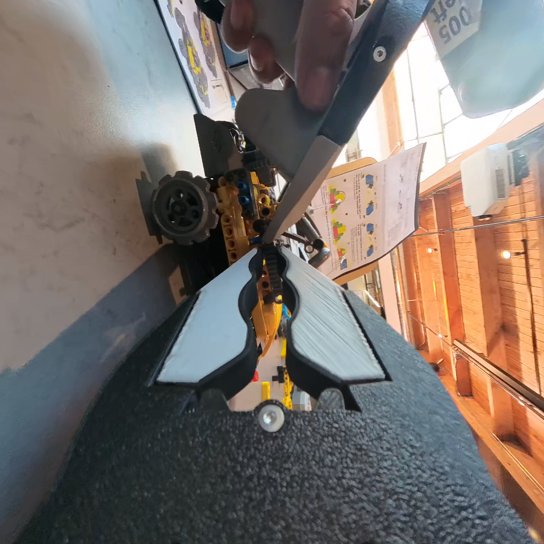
The distance from the camera to the black toothed strip at (272, 271) comes out to 14 centimeters.
Comparing pixel (208, 145) and pixel (527, 359), the more distant object is pixel (527, 359).
The real-world distance between pixel (281, 296) and pixel (208, 145) is approximately 11 centimeters.
In the real scene, pixel (465, 132) and the black toothed strip at (272, 271) are separated by 651 centimeters, point to point.
The camera sees pixel (465, 132) at a depth of 457 centimeters.
